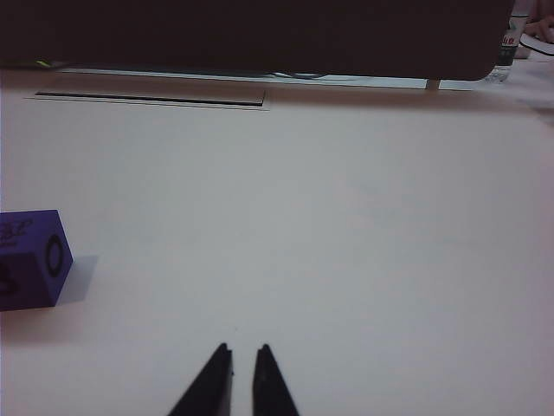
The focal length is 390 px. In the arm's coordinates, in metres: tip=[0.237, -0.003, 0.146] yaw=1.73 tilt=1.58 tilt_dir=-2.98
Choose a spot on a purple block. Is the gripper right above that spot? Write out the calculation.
Purple block: pixel (30, 258)
Going straight down, the gripper lands: below the picture
Gap right in the picture ≈ -0.151 m
Gap up in the picture ≈ 0.134 m
Picture right, in the arm's axes = (cos(yaw), sin(yaw)) = (cos(1.73), sin(1.73)) = (-0.159, 0.987)
Picture up, in the arm's axes = (-sin(yaw), cos(yaw)) = (-0.987, -0.159)
Move = gap right × picture right + gap up × picture up = -0.151 × (-0.159, 0.987) + 0.134 × (-0.987, -0.159) = (-0.108, -0.170) m
New position = tip + move = (0.237, -0.003) + (-0.108, -0.170) = (0.129, -0.173) m
Length of the move = √((-0.108)² + (-0.170)²) = 0.201 m
Lined up (within 0.02 m)? 0.201 ≥ 0.02, so no
